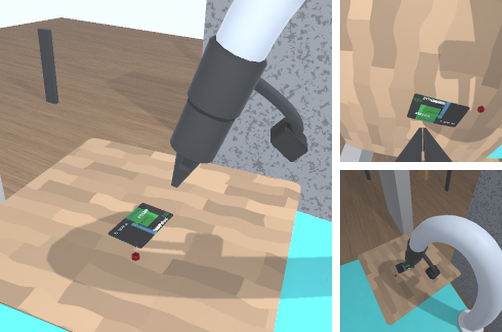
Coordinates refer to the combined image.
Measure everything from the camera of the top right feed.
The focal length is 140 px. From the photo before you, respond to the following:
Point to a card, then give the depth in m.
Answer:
[436, 111], 0.201 m

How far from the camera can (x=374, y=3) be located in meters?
0.118

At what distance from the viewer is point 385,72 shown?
16.8cm

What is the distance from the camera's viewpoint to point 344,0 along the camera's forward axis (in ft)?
0.376

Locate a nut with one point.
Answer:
[481,109]

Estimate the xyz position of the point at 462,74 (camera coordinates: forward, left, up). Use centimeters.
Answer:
(16.1, -5.1, 0.8)

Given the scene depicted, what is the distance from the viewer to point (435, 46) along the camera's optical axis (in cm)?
14.3

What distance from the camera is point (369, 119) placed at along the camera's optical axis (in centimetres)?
22.9

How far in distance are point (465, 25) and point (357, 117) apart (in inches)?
9.06

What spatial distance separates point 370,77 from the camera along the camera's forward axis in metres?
0.174

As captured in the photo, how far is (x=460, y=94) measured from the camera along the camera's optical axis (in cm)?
18.0

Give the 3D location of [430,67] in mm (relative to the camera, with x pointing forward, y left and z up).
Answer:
(159, -11, 16)

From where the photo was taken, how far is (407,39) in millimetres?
141
